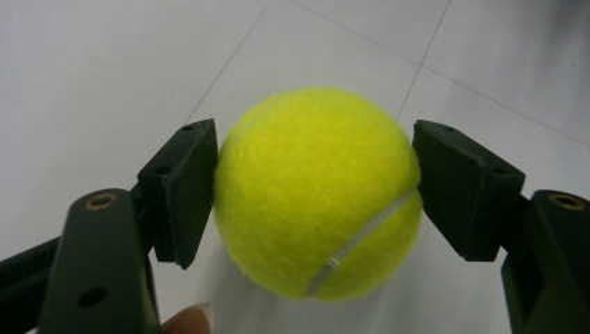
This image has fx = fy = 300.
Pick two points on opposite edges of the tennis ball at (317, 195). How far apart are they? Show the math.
Real span ≈ 5.3 cm
Edge pixels: (317, 88), (317, 298)
Apparent span = 298 - 88 = 210 px
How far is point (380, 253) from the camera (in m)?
0.07
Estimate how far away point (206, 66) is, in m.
0.16
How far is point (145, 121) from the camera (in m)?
0.14
